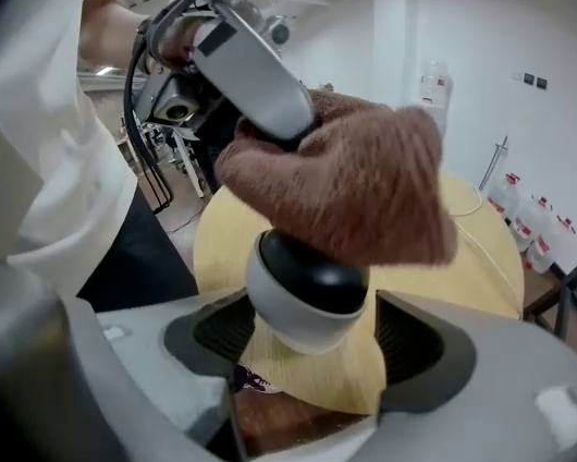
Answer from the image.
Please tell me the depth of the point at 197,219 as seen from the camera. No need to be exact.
Maybe 152 cm.

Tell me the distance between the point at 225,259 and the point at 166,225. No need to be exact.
My estimate is 179 cm.

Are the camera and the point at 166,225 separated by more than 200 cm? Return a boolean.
False

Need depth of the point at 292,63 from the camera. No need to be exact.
Roughly 276 cm.

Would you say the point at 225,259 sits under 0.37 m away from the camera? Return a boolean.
True

